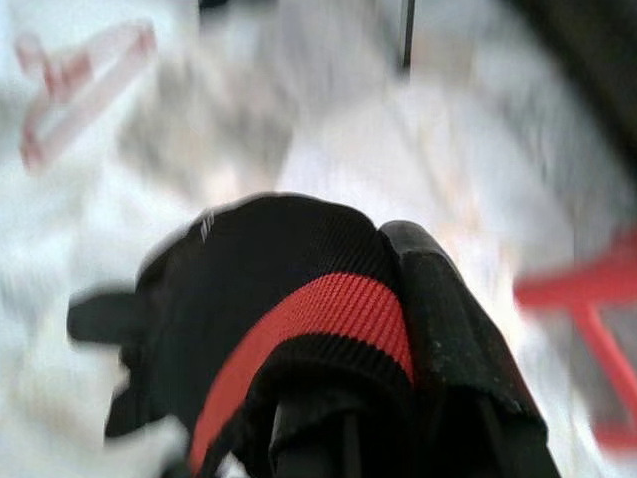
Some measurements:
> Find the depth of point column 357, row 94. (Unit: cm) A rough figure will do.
roughly 91 cm
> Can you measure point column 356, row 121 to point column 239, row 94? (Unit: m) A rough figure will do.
roughly 0.26 m
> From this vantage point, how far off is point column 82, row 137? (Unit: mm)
roughly 774 mm
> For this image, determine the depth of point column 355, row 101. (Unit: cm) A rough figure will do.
roughly 91 cm
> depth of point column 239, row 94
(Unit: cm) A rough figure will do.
roughly 86 cm
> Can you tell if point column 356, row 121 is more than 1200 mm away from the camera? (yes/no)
no
